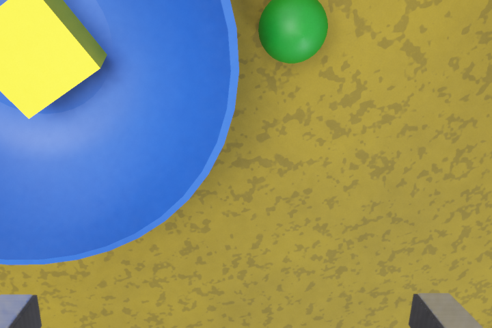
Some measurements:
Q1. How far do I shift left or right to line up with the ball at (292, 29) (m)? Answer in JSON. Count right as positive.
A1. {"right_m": 0.028}

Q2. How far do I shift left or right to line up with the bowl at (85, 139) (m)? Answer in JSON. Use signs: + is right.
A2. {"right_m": -0.069}

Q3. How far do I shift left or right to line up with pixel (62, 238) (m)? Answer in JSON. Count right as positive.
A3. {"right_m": -0.074}

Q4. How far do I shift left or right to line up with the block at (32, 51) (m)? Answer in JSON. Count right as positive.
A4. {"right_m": -0.076}

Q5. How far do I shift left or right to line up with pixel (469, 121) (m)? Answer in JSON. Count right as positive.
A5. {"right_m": 0.142}

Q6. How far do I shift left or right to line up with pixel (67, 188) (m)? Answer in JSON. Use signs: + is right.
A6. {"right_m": -0.076}

